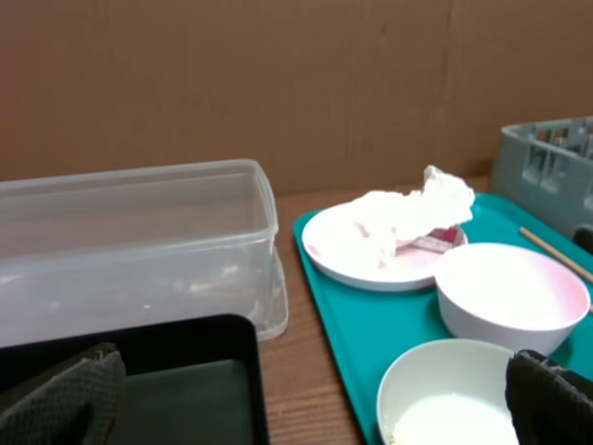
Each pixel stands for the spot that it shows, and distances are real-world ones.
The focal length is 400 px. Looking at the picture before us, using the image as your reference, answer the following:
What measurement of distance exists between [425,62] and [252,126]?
268 mm

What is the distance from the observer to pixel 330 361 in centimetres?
32.7

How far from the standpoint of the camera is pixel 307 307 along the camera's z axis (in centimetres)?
39.0

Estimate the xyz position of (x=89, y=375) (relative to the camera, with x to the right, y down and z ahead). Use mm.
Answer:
(-42, 31, 83)

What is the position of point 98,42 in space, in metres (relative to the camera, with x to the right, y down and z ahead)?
(-0.248, -0.226, 0.515)

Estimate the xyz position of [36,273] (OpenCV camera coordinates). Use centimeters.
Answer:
(-19.3, 3.8, 30.7)

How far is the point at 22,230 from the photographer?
1.469 ft

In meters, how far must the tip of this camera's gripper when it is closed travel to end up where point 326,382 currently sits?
0.232

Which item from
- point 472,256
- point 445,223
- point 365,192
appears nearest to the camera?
point 472,256

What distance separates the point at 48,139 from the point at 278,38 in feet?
1.119

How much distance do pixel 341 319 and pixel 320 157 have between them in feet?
1.036

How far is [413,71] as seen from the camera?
576mm

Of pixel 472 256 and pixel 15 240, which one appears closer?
pixel 472 256

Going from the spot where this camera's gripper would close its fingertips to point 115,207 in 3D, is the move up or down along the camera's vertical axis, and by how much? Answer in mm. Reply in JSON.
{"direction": "up", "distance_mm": 51}

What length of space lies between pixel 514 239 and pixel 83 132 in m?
0.583

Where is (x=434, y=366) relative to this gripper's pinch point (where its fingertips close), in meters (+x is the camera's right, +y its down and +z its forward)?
(0.090, 0.065, 0.174)

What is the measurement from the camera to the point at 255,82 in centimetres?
55.7

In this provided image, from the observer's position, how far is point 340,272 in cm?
40.2

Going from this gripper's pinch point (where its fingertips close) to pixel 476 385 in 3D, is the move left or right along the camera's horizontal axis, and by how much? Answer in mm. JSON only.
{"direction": "right", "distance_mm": 120}

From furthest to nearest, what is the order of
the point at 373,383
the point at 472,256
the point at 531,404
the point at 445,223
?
1. the point at 445,223
2. the point at 472,256
3. the point at 373,383
4. the point at 531,404

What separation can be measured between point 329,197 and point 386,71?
20.1cm

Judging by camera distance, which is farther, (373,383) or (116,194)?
(116,194)

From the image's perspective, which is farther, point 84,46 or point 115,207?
point 84,46

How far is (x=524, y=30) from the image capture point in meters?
0.572

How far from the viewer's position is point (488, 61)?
58.6cm

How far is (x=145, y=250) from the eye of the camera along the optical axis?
29.6 cm

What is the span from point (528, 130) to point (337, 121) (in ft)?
0.919
